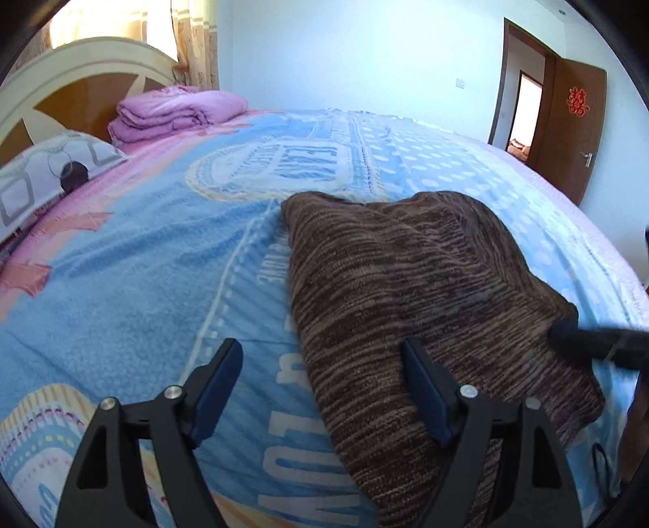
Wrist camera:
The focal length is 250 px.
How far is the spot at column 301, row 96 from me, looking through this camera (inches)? Roughly 64.7 in.
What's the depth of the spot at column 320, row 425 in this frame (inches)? Roughly 3.6 in.
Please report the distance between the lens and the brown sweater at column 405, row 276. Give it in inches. Roughly 4.2 in.
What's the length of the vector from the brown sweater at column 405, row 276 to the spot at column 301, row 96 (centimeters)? Roughly 214.7 cm.
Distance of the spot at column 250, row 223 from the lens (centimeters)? Roughly 17.0 cm.
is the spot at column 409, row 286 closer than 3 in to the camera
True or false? False.
